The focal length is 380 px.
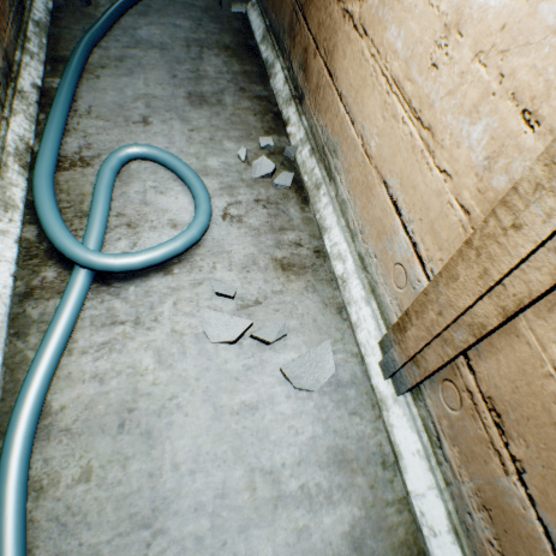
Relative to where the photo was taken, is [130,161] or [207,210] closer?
[207,210]

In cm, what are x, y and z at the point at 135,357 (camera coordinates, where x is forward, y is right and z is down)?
(176, -62, 35)

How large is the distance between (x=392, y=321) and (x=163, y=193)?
1.47 meters

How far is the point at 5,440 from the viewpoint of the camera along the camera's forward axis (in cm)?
149

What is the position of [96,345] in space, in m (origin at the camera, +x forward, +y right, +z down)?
(1.77, -0.79, 0.29)

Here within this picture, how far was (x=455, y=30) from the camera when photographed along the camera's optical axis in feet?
3.59

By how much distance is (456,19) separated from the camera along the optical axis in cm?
109

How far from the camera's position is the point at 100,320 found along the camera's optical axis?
1.84 meters

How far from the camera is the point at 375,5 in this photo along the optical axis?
1.52 metres

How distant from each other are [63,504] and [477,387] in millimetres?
1505

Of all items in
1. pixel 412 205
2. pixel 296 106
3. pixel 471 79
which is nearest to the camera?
pixel 471 79

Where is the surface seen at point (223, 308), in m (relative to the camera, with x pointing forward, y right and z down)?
(1.94, -0.26, 0.15)

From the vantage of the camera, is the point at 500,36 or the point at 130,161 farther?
the point at 130,161

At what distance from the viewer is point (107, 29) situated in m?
2.98

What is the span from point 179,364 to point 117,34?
107 inches

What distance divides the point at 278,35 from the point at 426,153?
2.21 metres

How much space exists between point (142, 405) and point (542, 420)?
1445mm

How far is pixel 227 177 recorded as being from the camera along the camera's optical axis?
7.90 feet

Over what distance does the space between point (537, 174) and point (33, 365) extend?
185 centimetres

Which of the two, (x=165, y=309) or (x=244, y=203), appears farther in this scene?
(x=244, y=203)

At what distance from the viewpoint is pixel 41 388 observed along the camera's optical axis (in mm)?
1591

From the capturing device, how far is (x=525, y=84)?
889 millimetres

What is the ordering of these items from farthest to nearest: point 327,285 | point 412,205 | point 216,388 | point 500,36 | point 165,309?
point 327,285 → point 165,309 → point 216,388 → point 412,205 → point 500,36
